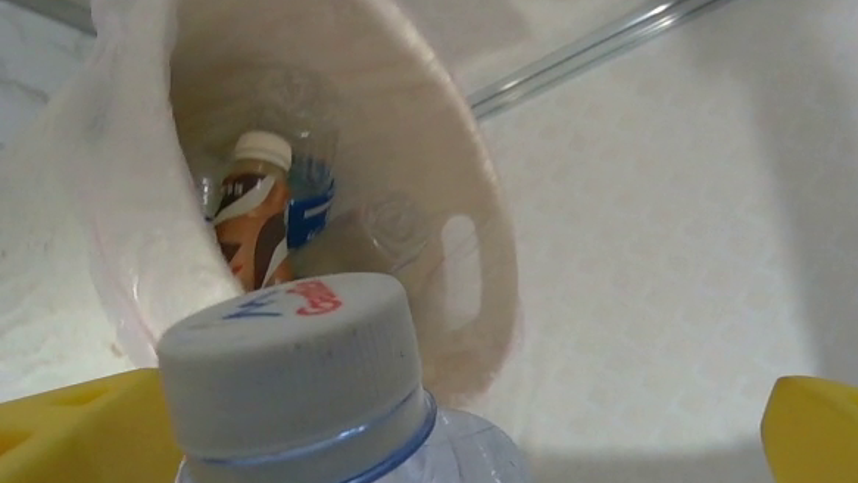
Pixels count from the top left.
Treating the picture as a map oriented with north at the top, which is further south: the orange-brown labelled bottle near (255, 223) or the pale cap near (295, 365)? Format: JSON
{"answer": "the pale cap"}
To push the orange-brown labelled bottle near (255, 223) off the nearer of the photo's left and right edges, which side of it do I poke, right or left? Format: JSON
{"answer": "right"}
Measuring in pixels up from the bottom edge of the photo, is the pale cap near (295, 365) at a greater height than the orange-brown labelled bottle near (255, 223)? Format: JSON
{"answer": "no"}
